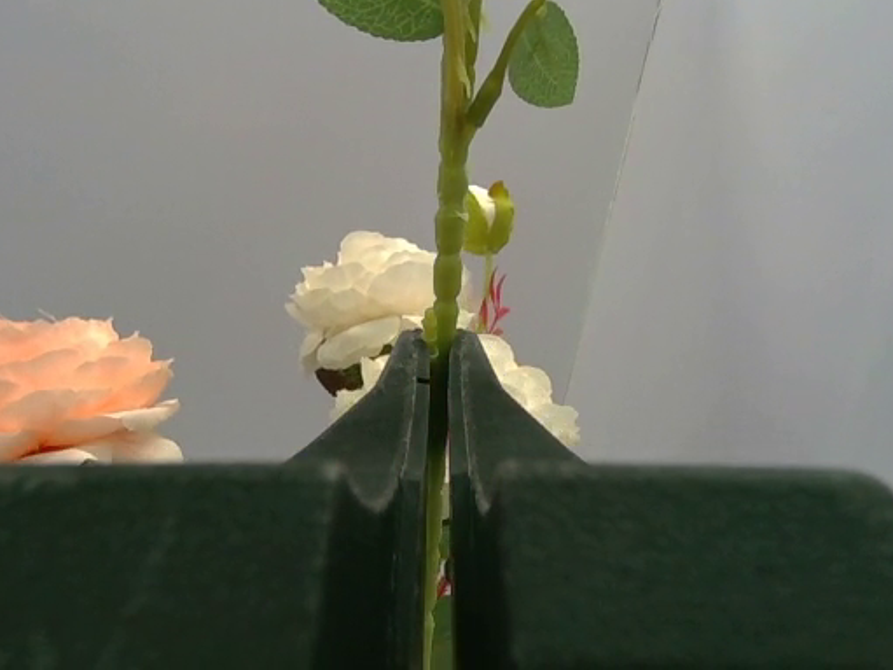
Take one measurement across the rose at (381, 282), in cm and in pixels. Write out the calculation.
Physical span ≈ 5.4 cm
Opposite edges: (306, 332), (427, 252)
Apparent span = √((427 − 306)² + (332 − 252)²) = 145 px
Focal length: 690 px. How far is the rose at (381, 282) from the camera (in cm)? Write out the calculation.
Depth = focal length × physical span ÷ apparent span = 690 × 5.4 ÷ 145 = 25.7 cm
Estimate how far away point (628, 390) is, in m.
0.50
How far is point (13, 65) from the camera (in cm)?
41.7
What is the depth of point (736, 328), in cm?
42.6
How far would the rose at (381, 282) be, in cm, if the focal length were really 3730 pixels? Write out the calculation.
Depth = focal length × physical span ÷ apparent span = 3730 × 5.4 ÷ 145 = 138.9 cm
